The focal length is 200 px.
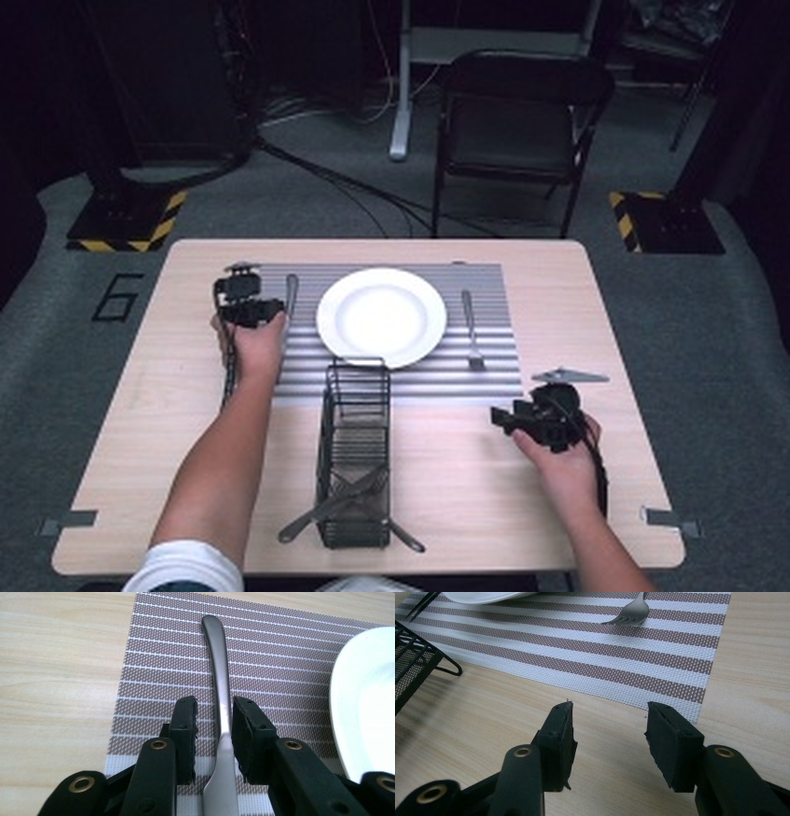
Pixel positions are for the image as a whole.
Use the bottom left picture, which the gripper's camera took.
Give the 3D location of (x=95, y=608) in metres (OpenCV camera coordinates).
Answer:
(-0.082, -0.077, 0.161)

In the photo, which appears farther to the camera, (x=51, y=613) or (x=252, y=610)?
(x=252, y=610)

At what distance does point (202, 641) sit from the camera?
0.168 metres

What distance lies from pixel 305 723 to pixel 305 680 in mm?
39

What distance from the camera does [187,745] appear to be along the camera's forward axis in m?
0.076

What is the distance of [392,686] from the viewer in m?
0.171

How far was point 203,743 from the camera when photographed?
133 mm

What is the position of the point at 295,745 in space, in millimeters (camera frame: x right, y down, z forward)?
(35, 15, 72)

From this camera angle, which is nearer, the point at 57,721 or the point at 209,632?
the point at 57,721

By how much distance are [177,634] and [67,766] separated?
121 mm

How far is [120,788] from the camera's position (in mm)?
63

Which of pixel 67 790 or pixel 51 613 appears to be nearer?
pixel 67 790

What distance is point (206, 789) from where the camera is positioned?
12.1cm

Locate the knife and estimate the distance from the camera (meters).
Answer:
[220,708], 0.137 meters

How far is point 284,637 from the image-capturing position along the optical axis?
189mm

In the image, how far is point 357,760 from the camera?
0.115 metres

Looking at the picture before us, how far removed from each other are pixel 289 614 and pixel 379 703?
0.372 feet

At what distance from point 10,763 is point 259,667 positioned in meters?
0.176
